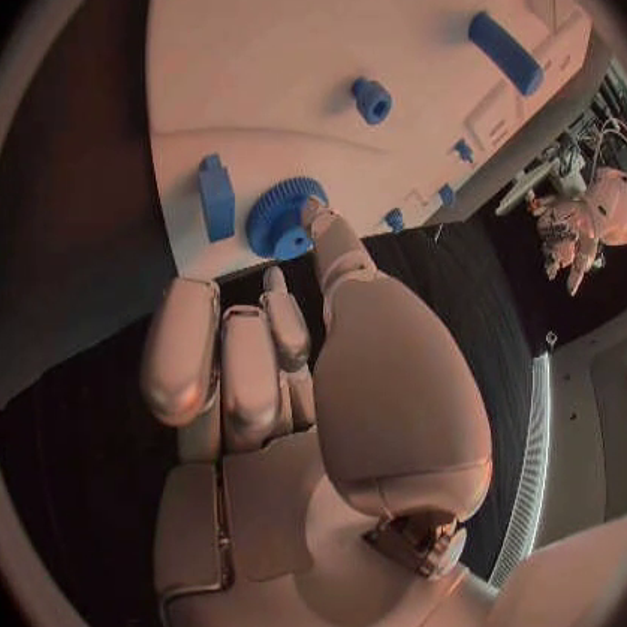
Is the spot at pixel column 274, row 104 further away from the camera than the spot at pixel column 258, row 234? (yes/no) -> no
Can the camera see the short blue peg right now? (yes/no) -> yes
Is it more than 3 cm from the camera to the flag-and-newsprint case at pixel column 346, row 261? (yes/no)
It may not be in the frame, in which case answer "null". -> null
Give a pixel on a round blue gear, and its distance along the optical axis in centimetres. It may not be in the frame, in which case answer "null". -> column 283, row 216, 12.1 cm
